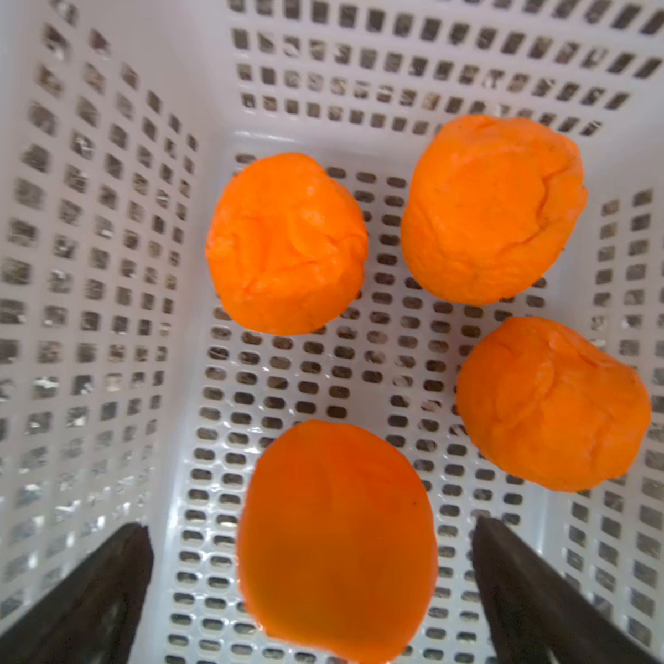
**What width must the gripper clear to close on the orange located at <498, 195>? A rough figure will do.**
About 60 millimeters

